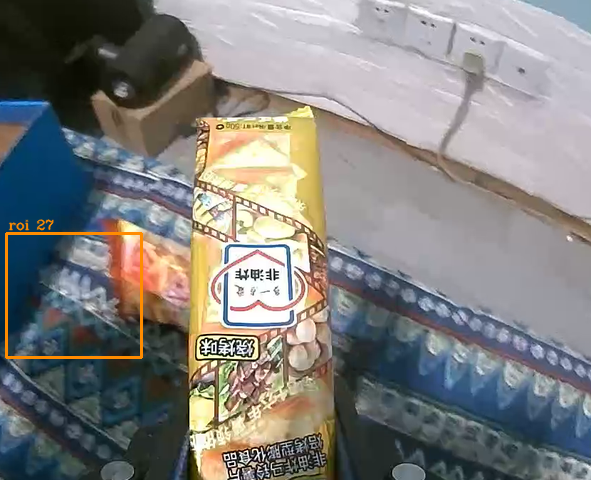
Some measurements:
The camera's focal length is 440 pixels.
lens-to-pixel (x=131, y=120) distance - 848 millimeters
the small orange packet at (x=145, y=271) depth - 277 millimeters
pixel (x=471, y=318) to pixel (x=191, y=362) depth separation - 209 millimeters
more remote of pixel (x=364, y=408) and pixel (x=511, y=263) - Pixel (x=511, y=263)
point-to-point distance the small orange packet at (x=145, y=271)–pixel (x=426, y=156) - 743 millimeters
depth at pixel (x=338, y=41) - 787 millimeters
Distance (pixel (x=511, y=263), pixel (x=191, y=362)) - 810 millimeters
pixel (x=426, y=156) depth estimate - 888 millimeters
